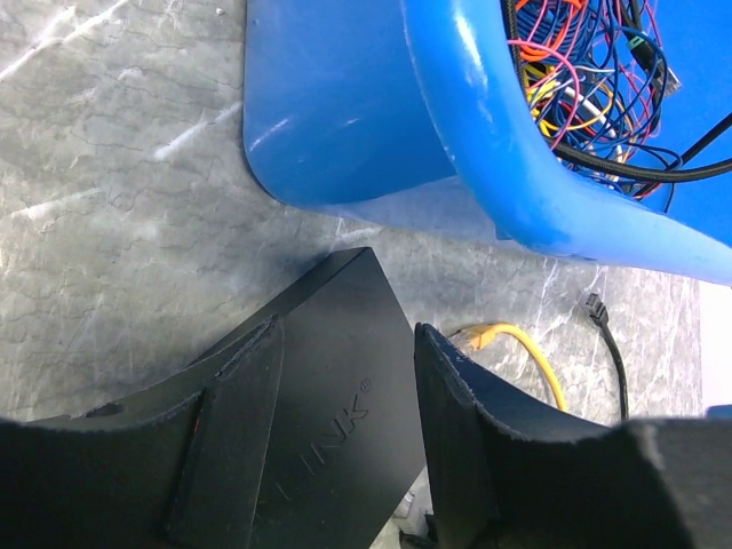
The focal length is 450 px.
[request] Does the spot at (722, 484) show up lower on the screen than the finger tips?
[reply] Yes.
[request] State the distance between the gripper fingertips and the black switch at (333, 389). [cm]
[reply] It measures 3.3 cm.
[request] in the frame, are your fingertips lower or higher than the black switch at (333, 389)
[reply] The fingertips are higher in the frame.
